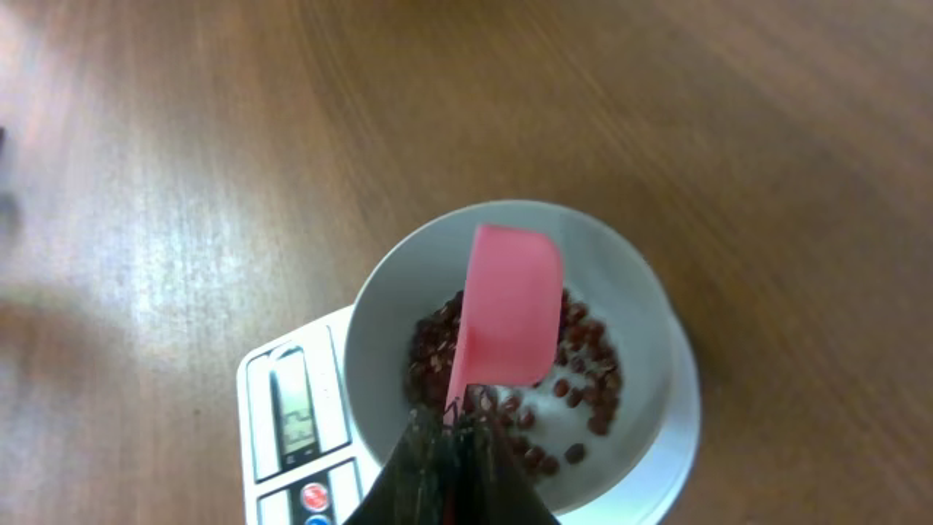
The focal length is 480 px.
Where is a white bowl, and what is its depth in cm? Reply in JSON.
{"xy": [416, 279], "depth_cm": 21.0}
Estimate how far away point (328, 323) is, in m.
0.262
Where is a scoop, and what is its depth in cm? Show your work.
Position in the image: (510, 314)
Edge pixels: (499, 384), (525, 230)
Apparent size = sqrt((525 - 499)**2 + (384 - 230)**2) = 156 px
Actual size ~ 3.8 cm
Depth = focal length * actual size / apparent size = 480 * 3.8 / 156 = 11.7 cm
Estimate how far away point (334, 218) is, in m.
0.328
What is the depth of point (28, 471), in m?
0.279
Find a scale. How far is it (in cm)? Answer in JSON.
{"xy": [309, 464], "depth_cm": 22.8}
